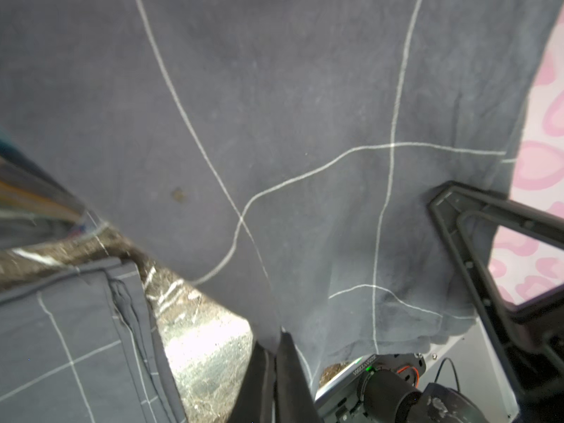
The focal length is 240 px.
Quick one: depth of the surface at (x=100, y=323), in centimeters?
The camera is 22.3 cm from the surface at (x=100, y=323).
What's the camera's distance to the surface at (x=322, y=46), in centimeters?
Somewhere near 8.3 cm.
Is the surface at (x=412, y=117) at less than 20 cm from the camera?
Yes.
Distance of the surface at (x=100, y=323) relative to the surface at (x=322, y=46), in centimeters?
roughly 28.1 cm
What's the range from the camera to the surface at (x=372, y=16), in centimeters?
8.2 cm from the camera.
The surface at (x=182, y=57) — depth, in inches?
Looks like 2.9 in.
